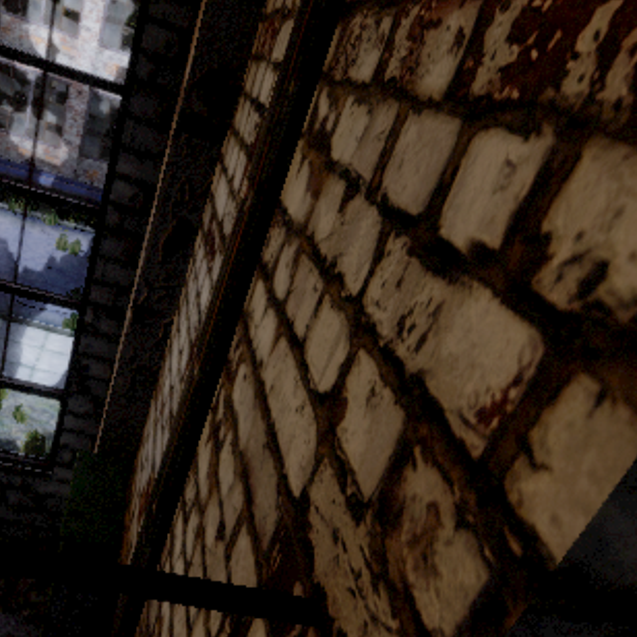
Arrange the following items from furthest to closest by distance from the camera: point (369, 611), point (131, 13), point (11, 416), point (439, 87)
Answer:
1. point (131, 13)
2. point (11, 416)
3. point (439, 87)
4. point (369, 611)

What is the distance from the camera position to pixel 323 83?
2752mm

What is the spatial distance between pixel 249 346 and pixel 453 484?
1778 millimetres

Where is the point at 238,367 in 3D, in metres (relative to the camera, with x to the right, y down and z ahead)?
(-0.35, 0.22, 2.86)

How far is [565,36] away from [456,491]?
732 mm

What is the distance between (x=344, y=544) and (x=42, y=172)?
80.4ft

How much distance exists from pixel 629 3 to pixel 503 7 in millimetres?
416

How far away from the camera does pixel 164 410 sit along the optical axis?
5071 mm

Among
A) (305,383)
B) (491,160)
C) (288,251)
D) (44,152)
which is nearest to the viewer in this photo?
(491,160)

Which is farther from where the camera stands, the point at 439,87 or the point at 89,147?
the point at 89,147

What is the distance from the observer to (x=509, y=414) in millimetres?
1009

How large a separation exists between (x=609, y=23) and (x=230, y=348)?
88.8 inches

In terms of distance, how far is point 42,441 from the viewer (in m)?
10.4

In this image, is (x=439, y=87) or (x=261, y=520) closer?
(x=439, y=87)

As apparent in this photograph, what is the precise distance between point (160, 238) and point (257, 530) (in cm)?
419

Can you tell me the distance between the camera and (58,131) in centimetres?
3201

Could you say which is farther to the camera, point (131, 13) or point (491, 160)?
point (131, 13)

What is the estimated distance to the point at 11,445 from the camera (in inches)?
405

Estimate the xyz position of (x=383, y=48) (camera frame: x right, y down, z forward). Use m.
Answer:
(0.17, -0.74, 2.14)

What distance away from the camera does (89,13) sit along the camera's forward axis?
75.3 feet

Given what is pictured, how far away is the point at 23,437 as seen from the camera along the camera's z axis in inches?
419

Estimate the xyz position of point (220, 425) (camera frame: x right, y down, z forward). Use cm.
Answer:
(-44, 48, 292)

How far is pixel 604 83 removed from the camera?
1.07 meters
